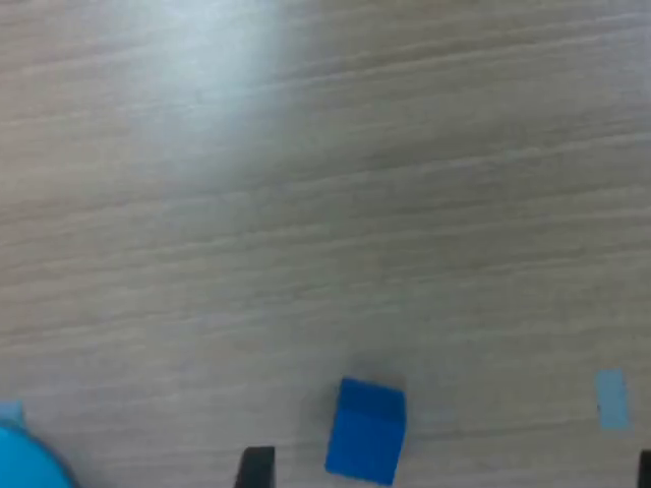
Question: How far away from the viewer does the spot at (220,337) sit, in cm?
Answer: 25 cm.

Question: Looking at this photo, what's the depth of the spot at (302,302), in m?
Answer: 0.24 m.

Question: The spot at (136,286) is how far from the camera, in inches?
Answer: 10 in.

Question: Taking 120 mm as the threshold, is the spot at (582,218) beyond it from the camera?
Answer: Yes.

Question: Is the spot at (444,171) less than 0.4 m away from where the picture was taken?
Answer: Yes.

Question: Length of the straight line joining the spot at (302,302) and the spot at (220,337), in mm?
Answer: 37 mm.

